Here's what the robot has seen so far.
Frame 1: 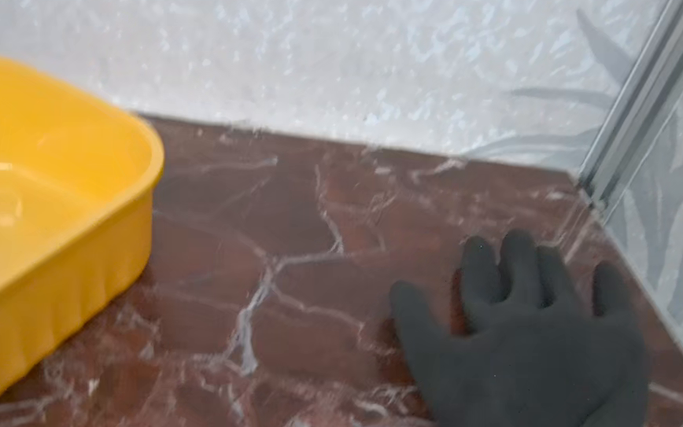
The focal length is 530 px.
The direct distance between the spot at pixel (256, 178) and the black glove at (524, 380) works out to 22.5 centimeters.
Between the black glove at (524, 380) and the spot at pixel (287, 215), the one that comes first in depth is the black glove at (524, 380).
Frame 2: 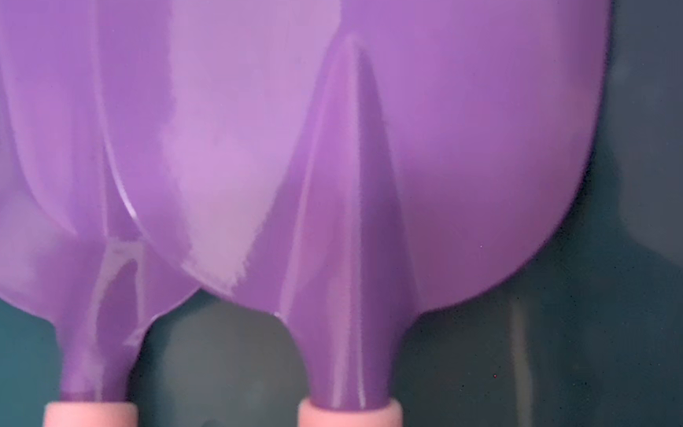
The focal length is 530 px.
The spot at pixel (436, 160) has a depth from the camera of 8.6 centimeters.
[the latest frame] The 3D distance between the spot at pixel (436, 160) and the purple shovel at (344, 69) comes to 1.9 centimeters.
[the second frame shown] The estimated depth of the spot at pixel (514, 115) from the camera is 8.7 centimeters.
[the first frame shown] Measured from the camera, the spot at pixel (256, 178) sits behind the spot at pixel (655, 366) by 7.3 centimeters.
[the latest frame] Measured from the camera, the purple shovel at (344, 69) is 8.4 centimeters away.
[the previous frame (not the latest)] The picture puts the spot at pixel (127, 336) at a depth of 26.1 centimeters.
